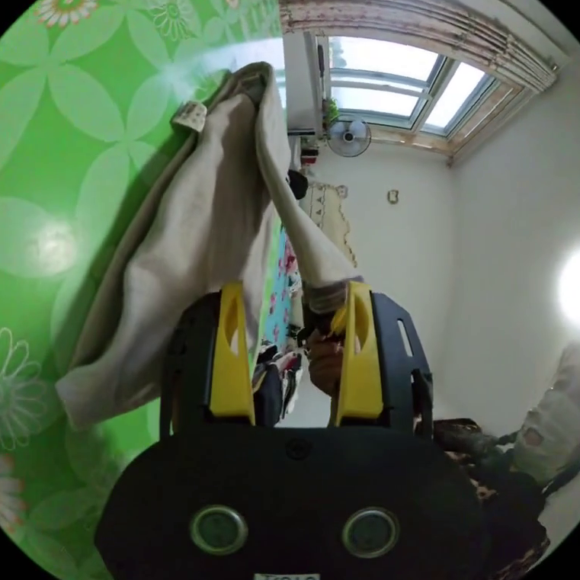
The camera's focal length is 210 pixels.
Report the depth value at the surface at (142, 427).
16.5 centimetres.
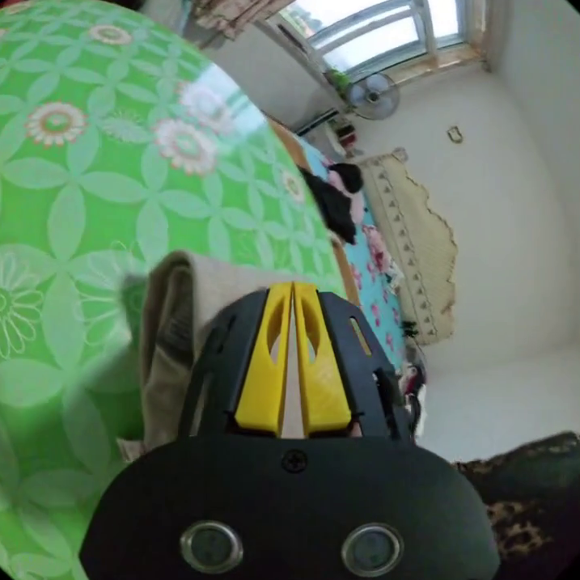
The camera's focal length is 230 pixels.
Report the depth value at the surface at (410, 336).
289.3 centimetres.
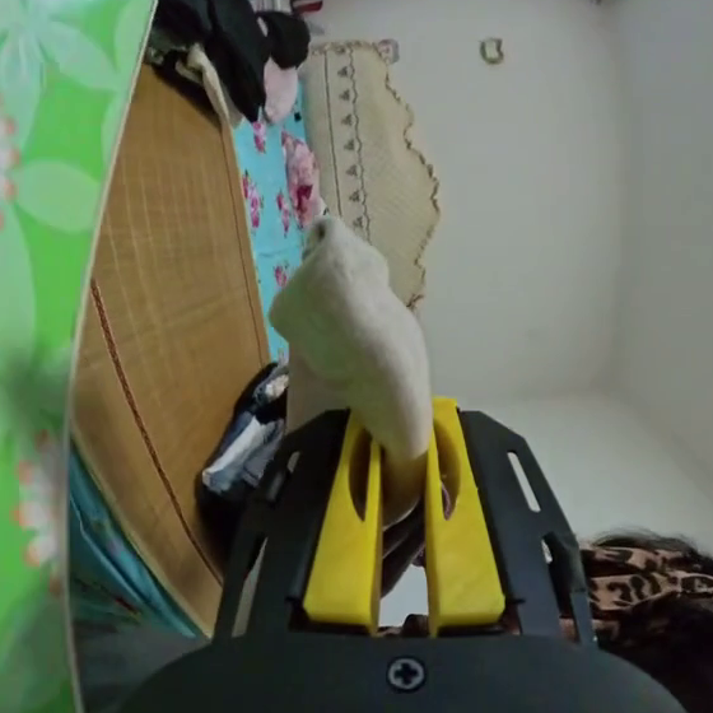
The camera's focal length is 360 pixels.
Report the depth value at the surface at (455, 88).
261.6 centimetres.
